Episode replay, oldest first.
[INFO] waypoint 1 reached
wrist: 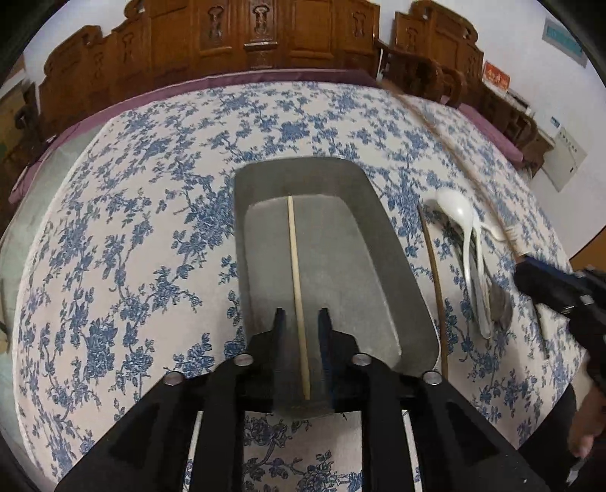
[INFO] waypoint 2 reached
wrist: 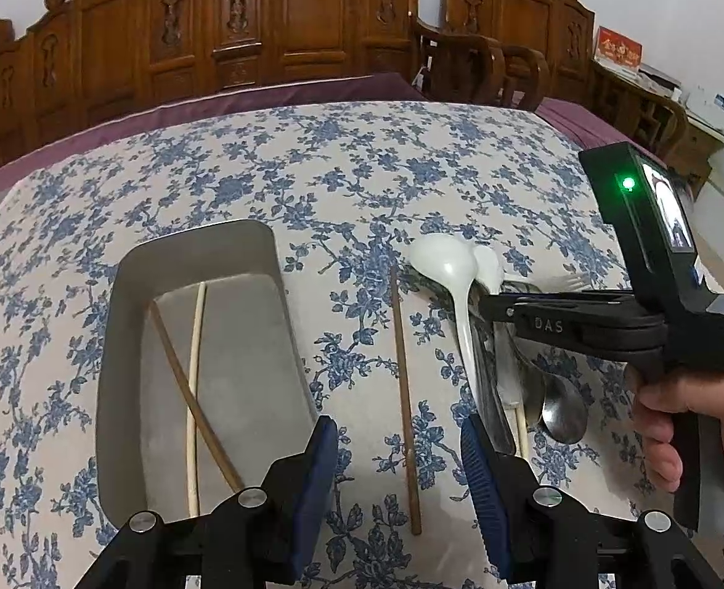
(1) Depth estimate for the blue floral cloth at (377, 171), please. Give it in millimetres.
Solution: Approximately 443 millimetres.
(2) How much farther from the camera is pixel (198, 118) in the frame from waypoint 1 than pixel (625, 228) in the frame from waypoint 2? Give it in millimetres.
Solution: 213 millimetres.
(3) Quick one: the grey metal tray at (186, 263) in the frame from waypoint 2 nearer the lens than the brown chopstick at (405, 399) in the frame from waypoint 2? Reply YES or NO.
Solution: NO.
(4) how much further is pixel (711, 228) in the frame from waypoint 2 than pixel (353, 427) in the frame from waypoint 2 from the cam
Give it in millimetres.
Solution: Approximately 984 millimetres.
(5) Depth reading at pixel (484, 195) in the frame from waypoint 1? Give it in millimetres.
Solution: Approximately 309 millimetres.
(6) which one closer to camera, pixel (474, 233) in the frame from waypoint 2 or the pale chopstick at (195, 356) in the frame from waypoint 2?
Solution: The pale chopstick at (195, 356) in the frame from waypoint 2.
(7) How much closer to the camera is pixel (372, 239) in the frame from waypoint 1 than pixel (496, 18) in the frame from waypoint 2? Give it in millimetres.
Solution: 871 millimetres.
